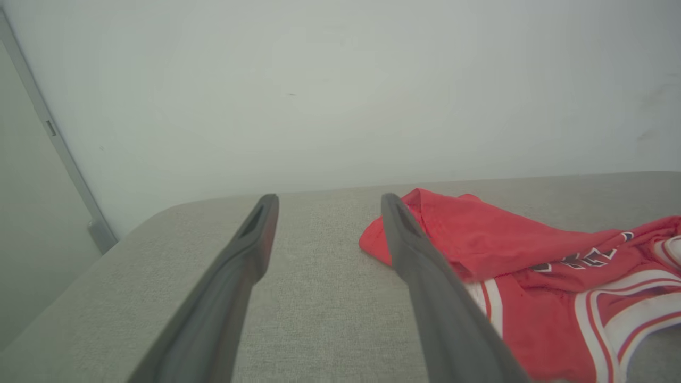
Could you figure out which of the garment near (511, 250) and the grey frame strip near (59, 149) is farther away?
the grey frame strip
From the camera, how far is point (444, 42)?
53.1 cm
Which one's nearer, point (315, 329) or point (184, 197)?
point (315, 329)
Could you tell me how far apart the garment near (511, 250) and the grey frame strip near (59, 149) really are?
95.6 cm
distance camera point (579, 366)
17.8 cm
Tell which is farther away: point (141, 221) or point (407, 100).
point (141, 221)
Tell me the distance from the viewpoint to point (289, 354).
21.9 cm
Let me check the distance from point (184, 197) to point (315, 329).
62.4 cm
